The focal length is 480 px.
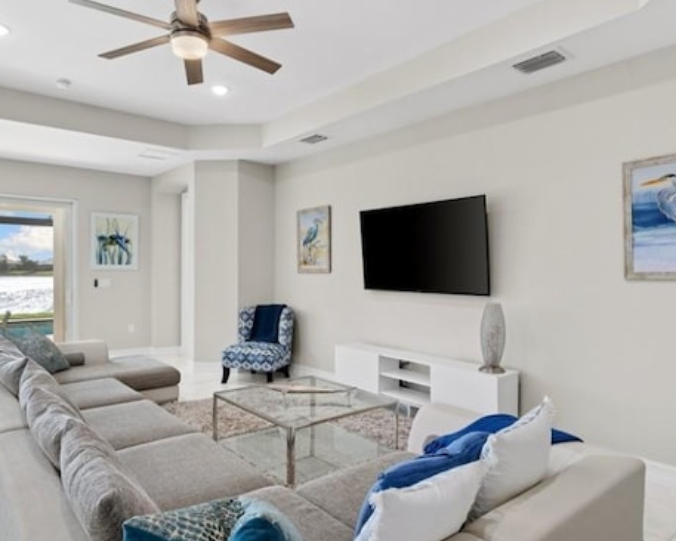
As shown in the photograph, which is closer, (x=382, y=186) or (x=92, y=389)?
(x=92, y=389)

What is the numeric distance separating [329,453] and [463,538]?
2.21 metres

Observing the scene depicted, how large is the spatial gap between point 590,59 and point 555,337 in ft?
6.36

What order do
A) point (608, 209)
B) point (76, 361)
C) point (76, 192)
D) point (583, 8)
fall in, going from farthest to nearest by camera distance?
1. point (76, 192)
2. point (76, 361)
3. point (608, 209)
4. point (583, 8)

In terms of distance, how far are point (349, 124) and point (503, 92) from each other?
4.69 ft

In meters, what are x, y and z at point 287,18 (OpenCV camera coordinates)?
(-0.27, -1.35, 2.51)

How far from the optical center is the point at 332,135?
4914 millimetres

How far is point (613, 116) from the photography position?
328 centimetres

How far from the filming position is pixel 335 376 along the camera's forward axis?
16.8 ft

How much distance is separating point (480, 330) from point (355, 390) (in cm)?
117

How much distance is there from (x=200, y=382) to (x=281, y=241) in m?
2.02

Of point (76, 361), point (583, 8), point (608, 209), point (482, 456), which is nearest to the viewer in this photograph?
point (482, 456)

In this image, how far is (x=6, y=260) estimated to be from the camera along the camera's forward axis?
19.1 feet

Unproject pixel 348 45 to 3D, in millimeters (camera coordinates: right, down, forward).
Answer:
(71, -1681, 3521)

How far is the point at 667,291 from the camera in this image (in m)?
3.07

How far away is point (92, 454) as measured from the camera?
1.40 m

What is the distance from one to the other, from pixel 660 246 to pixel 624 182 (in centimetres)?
47

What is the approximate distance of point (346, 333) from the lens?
209 inches

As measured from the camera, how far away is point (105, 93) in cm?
436

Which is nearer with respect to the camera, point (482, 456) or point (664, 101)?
point (482, 456)

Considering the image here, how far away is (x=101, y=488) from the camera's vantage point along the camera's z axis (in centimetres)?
116

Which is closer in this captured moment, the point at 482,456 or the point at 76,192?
the point at 482,456

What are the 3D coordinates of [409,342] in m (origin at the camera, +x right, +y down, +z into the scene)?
(0.68, 0.69, 4.65)
